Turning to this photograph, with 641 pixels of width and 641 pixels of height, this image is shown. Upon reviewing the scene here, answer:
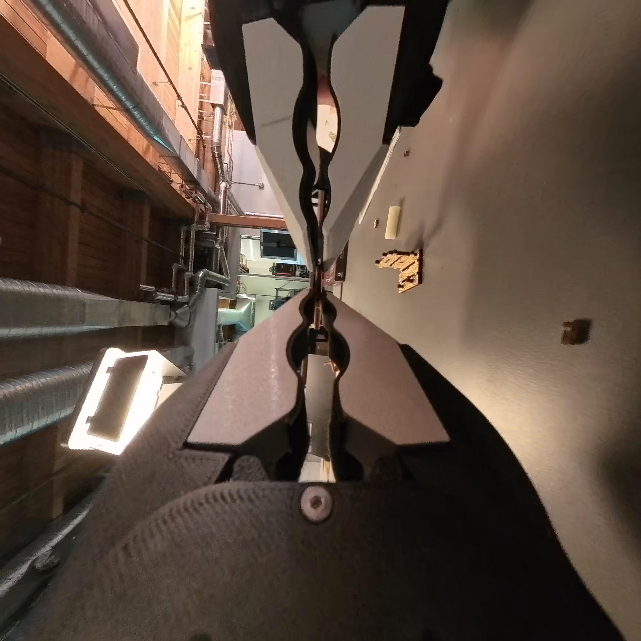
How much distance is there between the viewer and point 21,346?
2.573m

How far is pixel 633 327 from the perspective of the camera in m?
0.065

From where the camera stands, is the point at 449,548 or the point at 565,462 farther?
the point at 565,462

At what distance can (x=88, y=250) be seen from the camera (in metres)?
3.318

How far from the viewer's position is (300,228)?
0.132 meters

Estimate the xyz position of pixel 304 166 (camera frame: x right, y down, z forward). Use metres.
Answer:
(-0.007, -0.071, 0.123)

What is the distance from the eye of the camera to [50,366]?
9.200ft

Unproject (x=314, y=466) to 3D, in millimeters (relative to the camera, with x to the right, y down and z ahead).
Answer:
(-40, 1059, 1954)

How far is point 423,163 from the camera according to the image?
19.4 centimetres

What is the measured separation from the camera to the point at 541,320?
0.090m

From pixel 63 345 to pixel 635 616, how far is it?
3956 millimetres

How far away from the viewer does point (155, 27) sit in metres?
3.776

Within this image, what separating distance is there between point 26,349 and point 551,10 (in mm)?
3902

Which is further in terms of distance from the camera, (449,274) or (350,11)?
(449,274)

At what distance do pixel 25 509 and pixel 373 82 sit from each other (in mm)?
4112

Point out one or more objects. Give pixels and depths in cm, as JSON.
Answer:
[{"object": "small dark block", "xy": [574, 331], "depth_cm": 7.7}, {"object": "cream cylinder", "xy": [392, 222], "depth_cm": 23.8}]

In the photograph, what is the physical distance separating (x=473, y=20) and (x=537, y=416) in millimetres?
200

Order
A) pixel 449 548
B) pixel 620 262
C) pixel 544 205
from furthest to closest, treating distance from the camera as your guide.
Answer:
pixel 544 205 > pixel 620 262 > pixel 449 548
